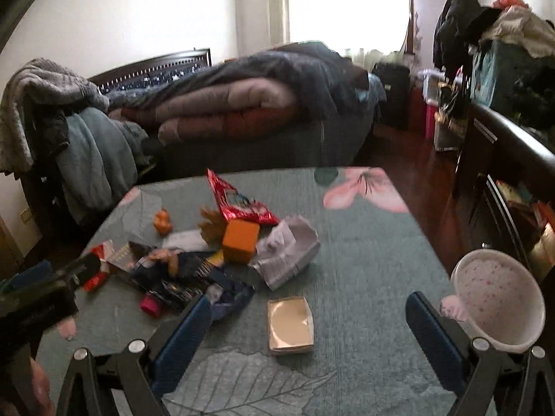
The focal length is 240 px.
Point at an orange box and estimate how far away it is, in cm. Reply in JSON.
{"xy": [240, 245], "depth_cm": 24.5}
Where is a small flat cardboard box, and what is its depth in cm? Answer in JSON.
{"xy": [290, 326], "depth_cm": 19.2}
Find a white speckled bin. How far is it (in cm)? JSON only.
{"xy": [499, 299], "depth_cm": 39.0}
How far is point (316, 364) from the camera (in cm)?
18.0
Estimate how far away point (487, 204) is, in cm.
75.4
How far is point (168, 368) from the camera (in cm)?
6.1
